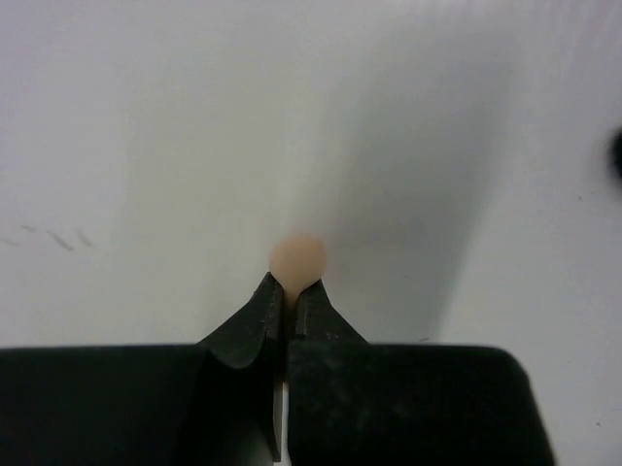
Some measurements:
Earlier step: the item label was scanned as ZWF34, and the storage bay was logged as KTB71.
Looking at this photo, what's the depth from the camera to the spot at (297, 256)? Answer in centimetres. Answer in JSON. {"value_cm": 16.2}
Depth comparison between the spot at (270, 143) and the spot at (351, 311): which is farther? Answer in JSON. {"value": "spot at (351, 311)"}
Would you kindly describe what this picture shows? A dark two-fingered gripper holds a small, round-ended peach-coloured object above a pale surface with a few dark marks and a soft shadow.
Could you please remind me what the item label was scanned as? ZWF34
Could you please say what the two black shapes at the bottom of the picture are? The gripper's fingers
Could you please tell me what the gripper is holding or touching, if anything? A small peach-coloured object with a rounded end
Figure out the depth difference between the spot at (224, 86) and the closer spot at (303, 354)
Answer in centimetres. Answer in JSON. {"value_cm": 11.4}
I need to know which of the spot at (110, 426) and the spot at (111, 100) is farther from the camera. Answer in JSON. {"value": "spot at (111, 100)"}
